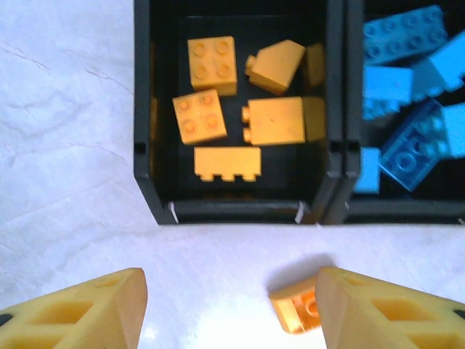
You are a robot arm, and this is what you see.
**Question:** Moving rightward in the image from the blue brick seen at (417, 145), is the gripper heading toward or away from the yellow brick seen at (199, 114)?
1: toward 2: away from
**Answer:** 2

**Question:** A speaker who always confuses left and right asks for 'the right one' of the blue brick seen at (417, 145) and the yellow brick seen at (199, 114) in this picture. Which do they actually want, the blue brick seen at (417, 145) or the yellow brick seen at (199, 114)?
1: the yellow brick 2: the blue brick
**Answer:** 1

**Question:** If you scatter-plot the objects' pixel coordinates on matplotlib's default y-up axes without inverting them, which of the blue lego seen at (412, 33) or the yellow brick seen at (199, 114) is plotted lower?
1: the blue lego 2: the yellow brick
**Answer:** 1

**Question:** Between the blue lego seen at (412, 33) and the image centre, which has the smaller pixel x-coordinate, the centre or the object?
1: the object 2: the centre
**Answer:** 2

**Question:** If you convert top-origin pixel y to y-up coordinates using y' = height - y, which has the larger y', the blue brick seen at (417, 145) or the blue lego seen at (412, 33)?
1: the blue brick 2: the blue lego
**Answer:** 2

